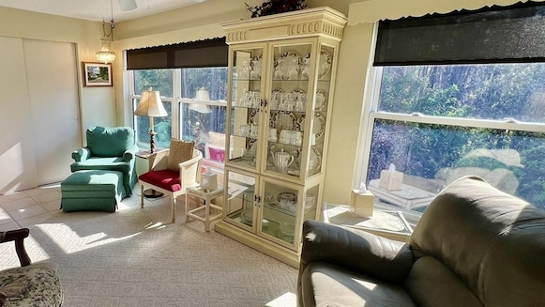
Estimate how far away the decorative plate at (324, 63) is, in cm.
220.9
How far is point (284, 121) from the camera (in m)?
2.414
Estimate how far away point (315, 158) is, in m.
2.348
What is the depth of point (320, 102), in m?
2.264
